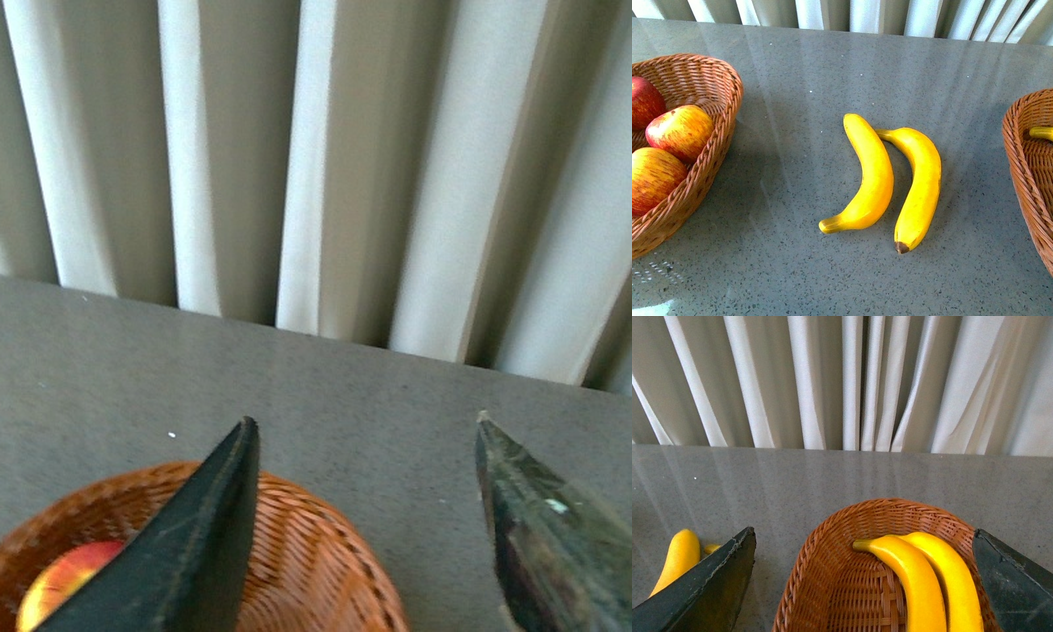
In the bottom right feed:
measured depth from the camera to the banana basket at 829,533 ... 35 cm.
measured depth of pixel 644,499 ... 51 cm.
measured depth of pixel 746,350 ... 55 cm.
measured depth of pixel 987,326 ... 47 cm.
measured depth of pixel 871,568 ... 35 cm.
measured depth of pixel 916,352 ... 54 cm.
